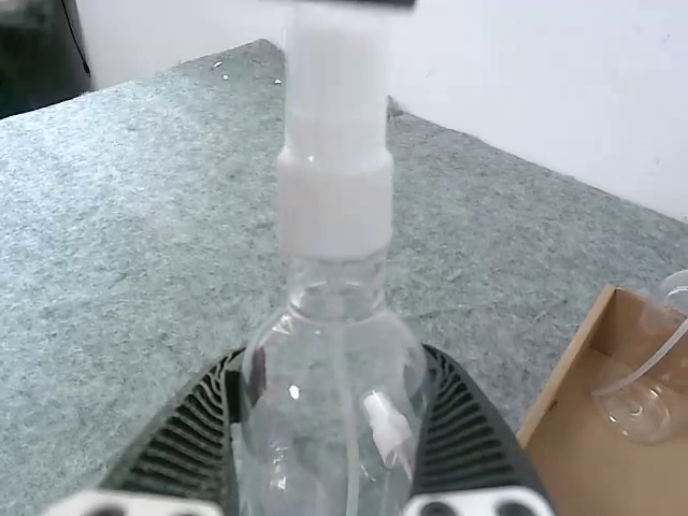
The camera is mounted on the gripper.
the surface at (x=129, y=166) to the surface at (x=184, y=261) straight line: 14.6 cm
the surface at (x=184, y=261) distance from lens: 37.8 cm
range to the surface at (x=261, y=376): 11.5 cm
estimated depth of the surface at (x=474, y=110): 54.7 cm
